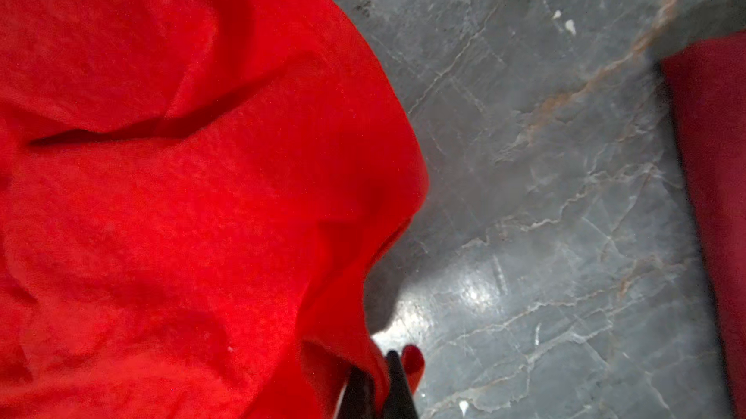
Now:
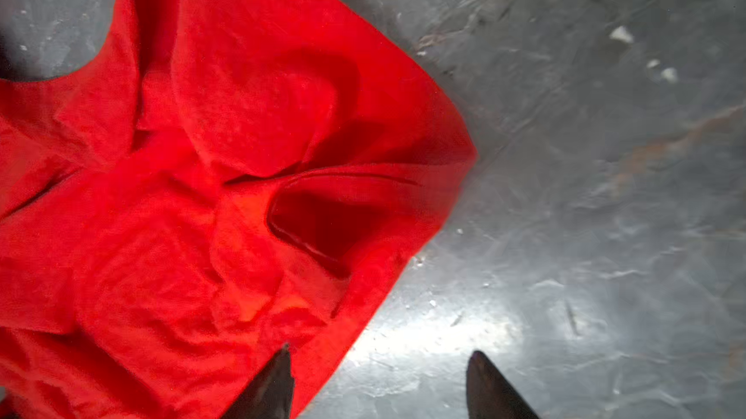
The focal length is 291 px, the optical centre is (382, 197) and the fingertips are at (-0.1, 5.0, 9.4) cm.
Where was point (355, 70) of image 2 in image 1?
out of view
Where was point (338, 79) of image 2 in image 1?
out of view
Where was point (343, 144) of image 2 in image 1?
[226, 93]
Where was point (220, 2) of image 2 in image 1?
out of view
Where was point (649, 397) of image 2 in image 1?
[562, 340]
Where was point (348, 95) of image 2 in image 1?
[234, 24]
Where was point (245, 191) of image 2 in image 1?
[66, 154]
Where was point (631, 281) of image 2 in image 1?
[545, 231]
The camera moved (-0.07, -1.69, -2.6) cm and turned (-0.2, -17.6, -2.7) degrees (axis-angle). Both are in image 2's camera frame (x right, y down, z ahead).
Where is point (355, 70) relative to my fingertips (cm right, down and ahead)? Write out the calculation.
Match in image 1: out of view, so can't triangulate
Depth ≈ 15.4 cm
Right of the camera ≈ -1.4 cm
Down from the camera ≈ -6.3 cm
From the fingertips = (right, down, depth) − fingertips = (-1.4, -6.3, 15.4) − (-0.1, 5.0, 9.4) = (-1.3, -11.3, 6.0) cm
Between the fingers? no
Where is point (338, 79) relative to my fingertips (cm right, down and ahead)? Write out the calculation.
Match in image 1: out of view, so can't triangulate
Depth ≈ 15.4 cm
Right of the camera ≈ -2.3 cm
Down from the camera ≈ -5.9 cm
From the fingertips = (right, down, depth) − fingertips = (-2.3, -5.9, 15.4) − (-0.1, 5.0, 9.4) = (-2.2, -10.9, 6.0) cm
Between the fingers? no
